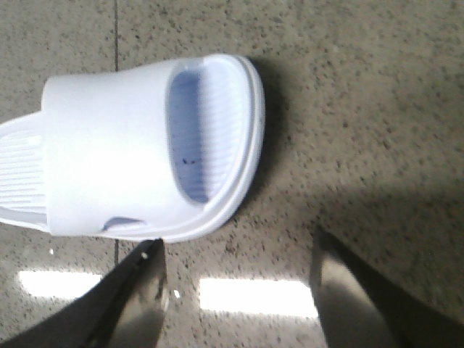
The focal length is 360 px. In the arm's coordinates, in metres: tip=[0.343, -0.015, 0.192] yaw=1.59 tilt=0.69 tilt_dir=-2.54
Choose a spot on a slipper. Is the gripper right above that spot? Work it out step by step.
Slipper: pixel (143, 152)
Where the gripper would land: (303, 252)
Error right in the picture ≈ -0.069 m
Error up in the picture ≈ 0.053 m
Picture right, in the arm's axes = (cos(yaw), sin(yaw)) = (cos(1.59), sin(1.59)) = (-0.019, 1.000)
Picture up, in the arm's axes = (-sin(yaw), cos(yaw)) = (-1.000, -0.019)
Move = error right · picture right + error up · picture up = -0.069 · (-0.019, 1.000) + 0.053 · (-1.000, -0.019) = (-0.052, -0.070) m
Target = tip + move = (0.343, -0.015) + (-0.052, -0.070) = (0.291, -0.085) m
Length of the move = √((-0.052)² + (-0.070)²) = 0.087 m
Lined up (within 0.02 m)? 0.087 ≥ 0.02, so no
